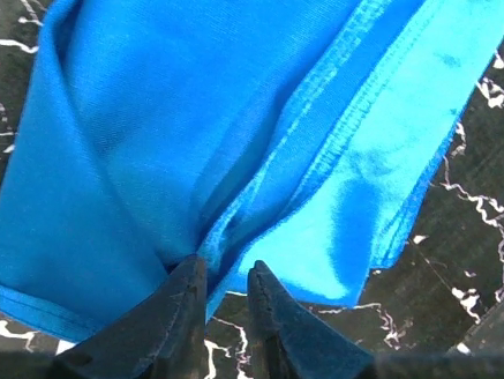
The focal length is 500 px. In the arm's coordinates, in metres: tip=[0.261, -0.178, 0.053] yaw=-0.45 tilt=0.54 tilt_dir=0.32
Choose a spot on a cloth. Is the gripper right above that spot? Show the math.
Cloth: pixel (263, 59)
Going straight down, the gripper lands at: (201, 232)
Error right in the picture: about 0.025 m
Error up in the picture: about 0.053 m
Picture right, in the arm's axes = (cos(yaw), sin(yaw)) = (cos(-0.45), sin(-0.45)) = (0.900, -0.435)
Picture up, in the arm's axes = (-sin(yaw), cos(yaw)) = (0.435, 0.900)
Move = error right * picture right + error up * picture up = 0.025 * (0.900, -0.435) + 0.053 * (0.435, 0.900) = (0.046, 0.037) m
New position = tip + move = (0.261, -0.178) + (0.046, 0.037) = (0.307, -0.141) m
Length of the move = sqrt(0.046^2 + 0.037^2) = 0.059 m
Lined up (within 0.02 m)? 0.059 >= 0.02, so no
